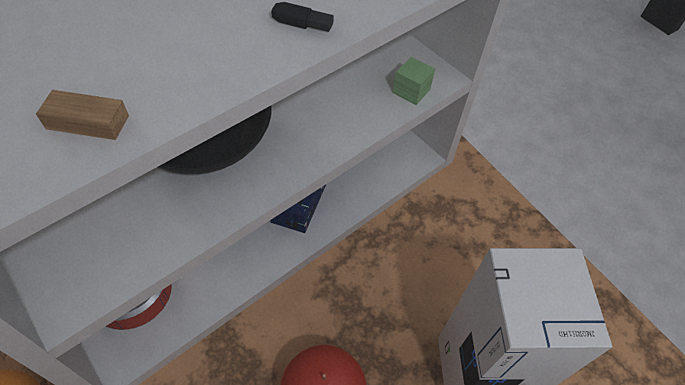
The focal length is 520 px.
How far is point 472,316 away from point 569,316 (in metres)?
0.088

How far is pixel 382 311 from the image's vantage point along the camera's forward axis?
57.5 centimetres

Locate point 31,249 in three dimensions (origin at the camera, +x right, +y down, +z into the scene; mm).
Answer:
(-256, 47, 428)

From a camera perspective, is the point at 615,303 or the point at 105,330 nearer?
the point at 105,330

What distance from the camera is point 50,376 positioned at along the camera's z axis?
1.331 feet

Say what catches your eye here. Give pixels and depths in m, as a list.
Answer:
- plug [301,16]: 0.376 m
- cube [413,80]: 0.518 m
- block [82,114]: 0.309 m
- box [524,320]: 0.360 m

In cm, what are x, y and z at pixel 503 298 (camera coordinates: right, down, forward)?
(11.4, 7.5, 36.9)

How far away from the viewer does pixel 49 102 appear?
0.314 meters

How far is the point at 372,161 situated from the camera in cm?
67.3

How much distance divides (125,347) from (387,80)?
387mm

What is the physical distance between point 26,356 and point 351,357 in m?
0.265

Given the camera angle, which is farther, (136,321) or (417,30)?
(417,30)

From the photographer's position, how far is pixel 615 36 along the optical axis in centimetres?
212.8

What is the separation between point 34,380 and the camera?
1.579 feet

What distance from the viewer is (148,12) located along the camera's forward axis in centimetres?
38.8

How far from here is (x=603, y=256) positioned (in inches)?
60.63

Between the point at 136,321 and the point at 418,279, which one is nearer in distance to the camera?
the point at 136,321

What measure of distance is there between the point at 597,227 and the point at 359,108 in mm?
1325
